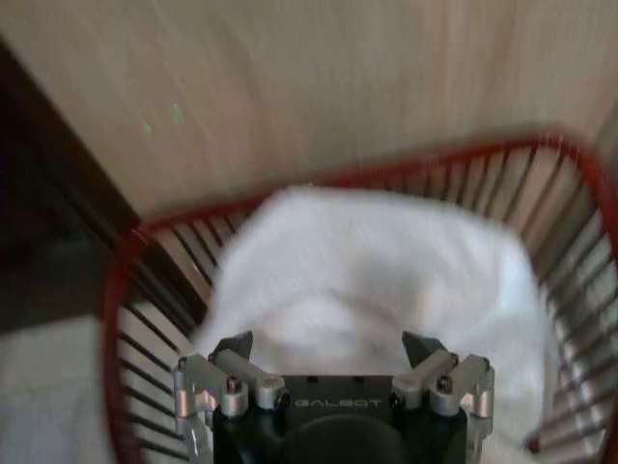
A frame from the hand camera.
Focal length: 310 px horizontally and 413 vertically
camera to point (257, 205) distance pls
about 30.1 centimeters

